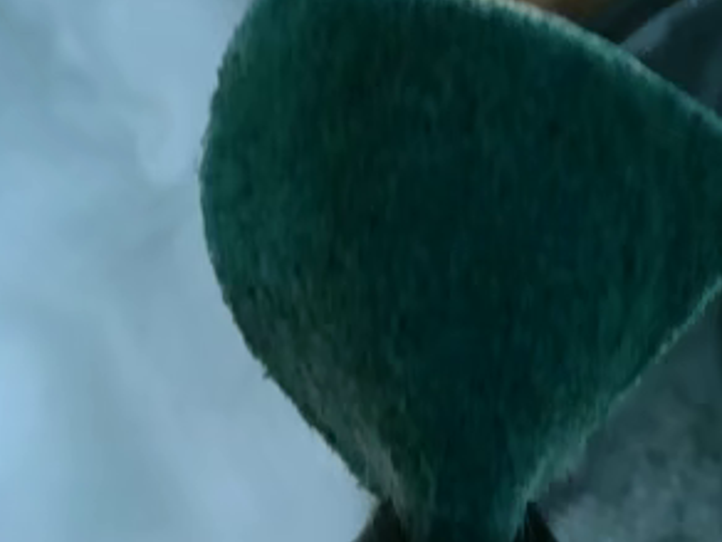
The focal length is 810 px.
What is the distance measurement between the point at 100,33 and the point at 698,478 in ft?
0.849

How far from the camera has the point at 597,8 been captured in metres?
0.273

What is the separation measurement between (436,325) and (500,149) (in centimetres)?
1.9

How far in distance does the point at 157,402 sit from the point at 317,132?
0.211 metres

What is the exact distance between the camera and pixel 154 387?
0.278 meters

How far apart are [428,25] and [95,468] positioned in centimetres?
23.4

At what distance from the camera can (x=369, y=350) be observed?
0.267 ft

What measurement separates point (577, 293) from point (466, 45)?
2.8 cm

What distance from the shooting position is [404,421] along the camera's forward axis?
0.080m

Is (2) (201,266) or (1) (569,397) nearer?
(1) (569,397)

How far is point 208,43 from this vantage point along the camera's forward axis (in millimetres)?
281

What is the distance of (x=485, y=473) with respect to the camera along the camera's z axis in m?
0.078

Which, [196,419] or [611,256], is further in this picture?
[196,419]

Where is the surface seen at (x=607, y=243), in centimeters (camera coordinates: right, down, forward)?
(2.5, -0.3, 7.9)

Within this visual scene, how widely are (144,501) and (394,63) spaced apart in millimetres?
229

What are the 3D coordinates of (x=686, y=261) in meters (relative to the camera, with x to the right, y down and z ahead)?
(0.033, -0.001, 0.079)

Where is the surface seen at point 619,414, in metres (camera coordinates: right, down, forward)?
(0.092, 0.051, 0.276)

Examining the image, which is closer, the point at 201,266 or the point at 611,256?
the point at 611,256

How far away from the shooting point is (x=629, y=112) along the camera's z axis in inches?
3.15

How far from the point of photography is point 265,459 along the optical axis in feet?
0.906

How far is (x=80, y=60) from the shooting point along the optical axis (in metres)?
0.282
